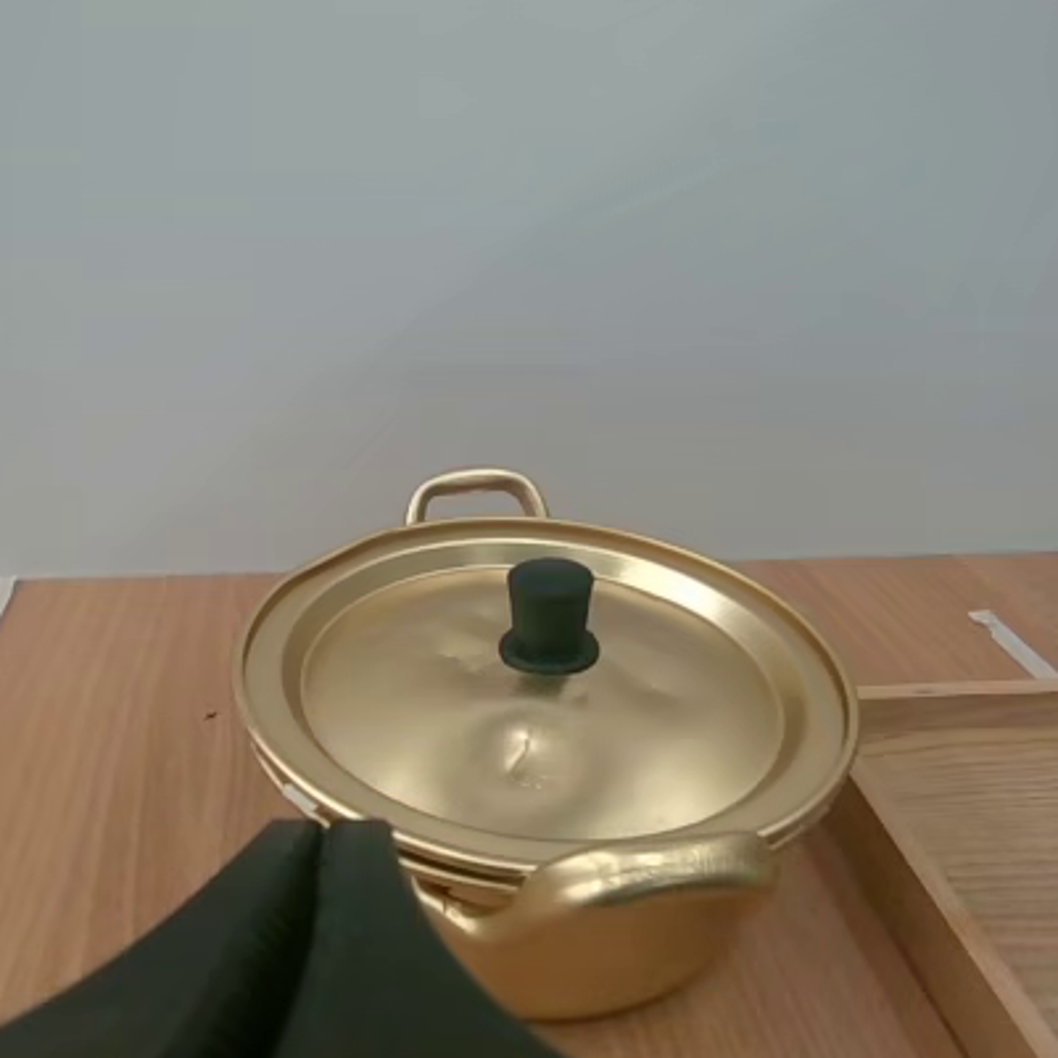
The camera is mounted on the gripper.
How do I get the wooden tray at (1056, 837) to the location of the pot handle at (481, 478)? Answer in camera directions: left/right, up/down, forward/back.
Left: 7.2 in, up: 4.7 in, forward: 1.8 in.
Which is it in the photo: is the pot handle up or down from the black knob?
Up.
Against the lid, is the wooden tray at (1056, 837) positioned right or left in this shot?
Right.
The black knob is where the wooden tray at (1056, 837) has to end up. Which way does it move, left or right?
Left.
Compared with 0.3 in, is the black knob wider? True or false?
True.
